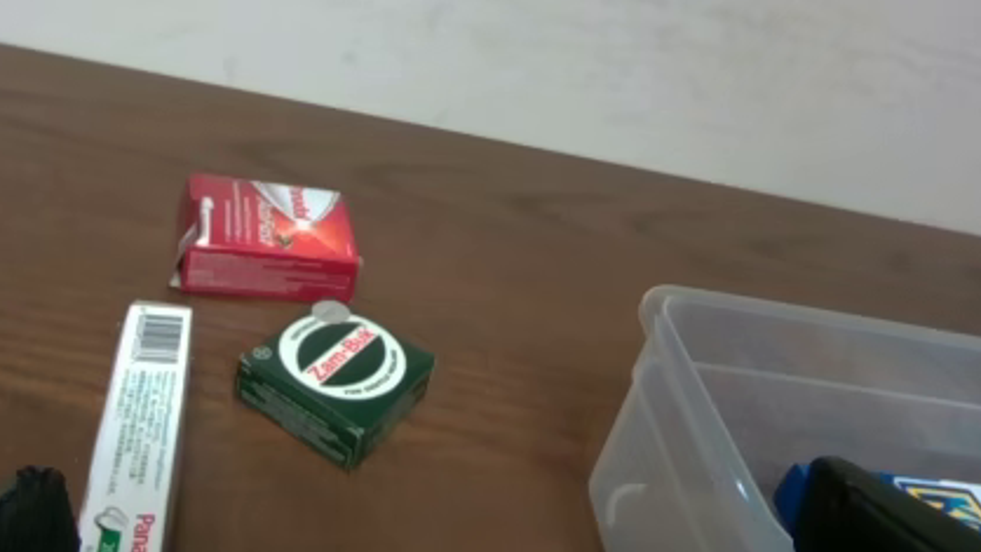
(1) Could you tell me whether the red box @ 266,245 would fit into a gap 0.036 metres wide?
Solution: no
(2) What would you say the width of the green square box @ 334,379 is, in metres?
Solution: Approximately 0.065 metres.
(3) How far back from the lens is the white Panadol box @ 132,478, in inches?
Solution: Roughly 8.9 inches.
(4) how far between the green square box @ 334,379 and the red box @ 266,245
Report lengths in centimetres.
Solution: roughly 9.0 centimetres
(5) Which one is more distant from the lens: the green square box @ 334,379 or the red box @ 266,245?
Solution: That's the red box.
